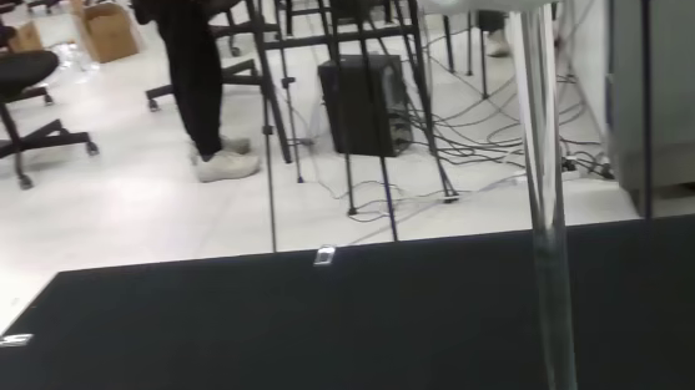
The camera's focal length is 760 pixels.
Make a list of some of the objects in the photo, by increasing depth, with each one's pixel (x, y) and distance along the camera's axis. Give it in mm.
- black computer case: [358, 125]; 2734 mm
- black office chair: [19, 72]; 3116 mm

